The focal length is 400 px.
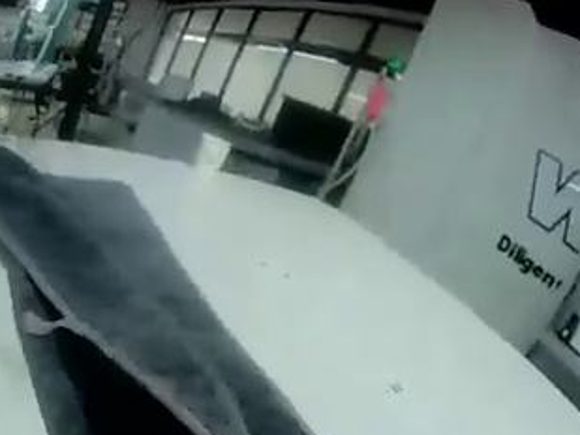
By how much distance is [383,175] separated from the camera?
2784 mm

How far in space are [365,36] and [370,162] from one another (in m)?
1.80

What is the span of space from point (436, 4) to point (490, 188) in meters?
1.46

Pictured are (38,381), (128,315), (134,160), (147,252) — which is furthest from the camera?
(134,160)

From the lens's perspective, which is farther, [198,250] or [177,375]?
[198,250]

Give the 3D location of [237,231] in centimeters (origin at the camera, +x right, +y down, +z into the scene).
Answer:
(-7.9, 2.1, 60.3)

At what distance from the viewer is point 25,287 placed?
0.26 meters

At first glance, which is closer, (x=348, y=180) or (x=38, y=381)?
(x=38, y=381)

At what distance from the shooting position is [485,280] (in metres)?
2.36

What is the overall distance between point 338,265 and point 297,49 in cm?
426.9

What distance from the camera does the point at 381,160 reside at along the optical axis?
9.179ft

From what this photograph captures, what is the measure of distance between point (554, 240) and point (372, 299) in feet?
6.99

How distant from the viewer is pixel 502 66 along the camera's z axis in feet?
7.68

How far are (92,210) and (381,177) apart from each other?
253.8cm

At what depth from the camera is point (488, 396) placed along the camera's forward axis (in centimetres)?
46.6

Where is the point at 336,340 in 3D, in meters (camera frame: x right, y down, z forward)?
(0.052, 0.129, 0.409)

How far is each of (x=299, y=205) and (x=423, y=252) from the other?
1.83 meters

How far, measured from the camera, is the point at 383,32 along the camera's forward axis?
364.9 centimetres

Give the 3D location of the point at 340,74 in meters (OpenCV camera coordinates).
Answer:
(0.560, -1.518, 3.969)

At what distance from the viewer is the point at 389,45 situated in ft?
11.83

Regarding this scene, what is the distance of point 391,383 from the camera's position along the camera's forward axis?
1.233 feet

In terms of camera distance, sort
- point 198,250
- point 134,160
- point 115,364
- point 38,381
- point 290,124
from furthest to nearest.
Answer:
point 290,124 → point 134,160 → point 198,250 → point 115,364 → point 38,381

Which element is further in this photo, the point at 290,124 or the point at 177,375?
the point at 290,124
